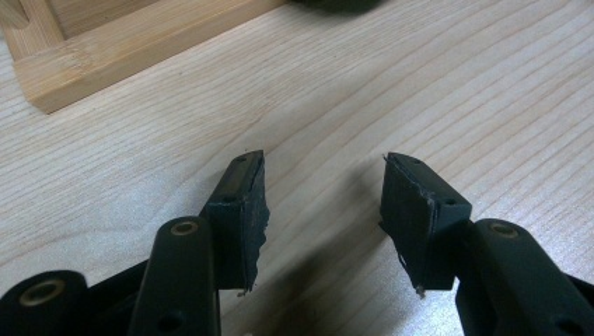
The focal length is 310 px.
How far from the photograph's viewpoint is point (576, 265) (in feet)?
0.336

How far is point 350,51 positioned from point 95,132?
0.364 ft

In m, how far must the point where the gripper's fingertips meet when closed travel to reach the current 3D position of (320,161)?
0.010

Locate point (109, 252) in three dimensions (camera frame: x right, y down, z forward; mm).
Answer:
(-65, 29, 104)

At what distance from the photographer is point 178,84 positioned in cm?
12.7

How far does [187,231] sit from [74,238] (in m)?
0.065

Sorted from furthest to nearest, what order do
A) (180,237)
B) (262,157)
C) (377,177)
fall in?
(377,177) > (262,157) > (180,237)

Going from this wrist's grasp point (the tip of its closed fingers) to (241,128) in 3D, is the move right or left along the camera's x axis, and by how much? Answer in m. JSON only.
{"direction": "left", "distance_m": 0.032}

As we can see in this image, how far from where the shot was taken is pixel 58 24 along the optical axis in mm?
126

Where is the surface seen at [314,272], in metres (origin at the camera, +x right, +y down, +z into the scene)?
(0.006, 0.035, 0.103)

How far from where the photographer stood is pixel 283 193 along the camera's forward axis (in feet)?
0.367

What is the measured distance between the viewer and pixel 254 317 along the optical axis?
3.85 inches

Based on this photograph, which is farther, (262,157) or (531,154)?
(531,154)

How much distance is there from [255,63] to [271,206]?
0.208ft

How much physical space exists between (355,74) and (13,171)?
0.139 meters

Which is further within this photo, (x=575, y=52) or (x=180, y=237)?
(x=575, y=52)

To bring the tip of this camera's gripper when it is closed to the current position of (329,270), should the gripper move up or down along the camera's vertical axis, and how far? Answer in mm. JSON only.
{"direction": "down", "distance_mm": 27}

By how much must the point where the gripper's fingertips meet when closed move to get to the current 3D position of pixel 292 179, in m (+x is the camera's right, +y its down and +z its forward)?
(-0.011, -0.003, 0.000)

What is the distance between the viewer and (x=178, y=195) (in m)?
0.111

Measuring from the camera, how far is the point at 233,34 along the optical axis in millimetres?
137

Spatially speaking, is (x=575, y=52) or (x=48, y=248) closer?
(x=48, y=248)

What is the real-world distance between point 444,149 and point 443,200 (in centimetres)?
5.7

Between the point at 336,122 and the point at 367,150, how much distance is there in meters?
0.017

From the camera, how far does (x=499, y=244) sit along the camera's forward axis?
62 millimetres

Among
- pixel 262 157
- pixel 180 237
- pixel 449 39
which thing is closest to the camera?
pixel 180 237

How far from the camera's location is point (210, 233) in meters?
0.067

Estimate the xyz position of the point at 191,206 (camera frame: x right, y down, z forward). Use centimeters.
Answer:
(-3.8, 1.4, 11.0)
